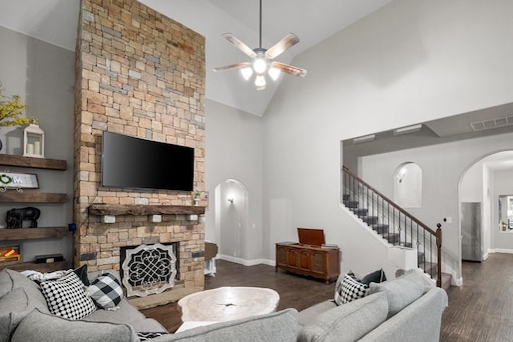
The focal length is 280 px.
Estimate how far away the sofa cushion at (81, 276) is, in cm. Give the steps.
Opposite edges: (79, 266), (88, 285)
Real size ≈ 22.3 cm
Size in the image = sqrt((88 - 79)^2 + (285 - 266)^2) = 21 px
Depth = focal length * real size / size in the image = 280 * 22.3 / 21 = 297.3 cm
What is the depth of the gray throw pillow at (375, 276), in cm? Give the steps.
Opposite edges: (362, 282), (385, 273)
Real size ≈ 23.9 cm
Size in the image = sqrt((385 - 362)^2 + (282 - 273)^2) = 25 px
Depth = focal length * real size / size in the image = 280 * 23.9 / 25 = 267.7 cm
